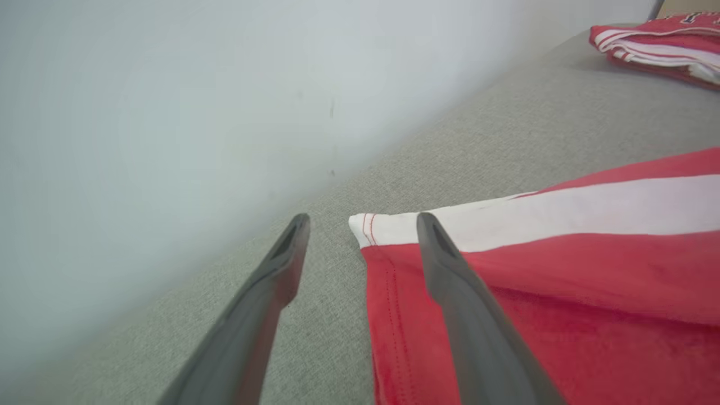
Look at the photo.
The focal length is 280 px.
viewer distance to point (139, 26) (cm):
20.9
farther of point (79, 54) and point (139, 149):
point (139, 149)
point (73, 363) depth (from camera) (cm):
17.5
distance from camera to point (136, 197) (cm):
27.5
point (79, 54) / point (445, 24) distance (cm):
42.5
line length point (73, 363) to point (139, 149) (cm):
18.7
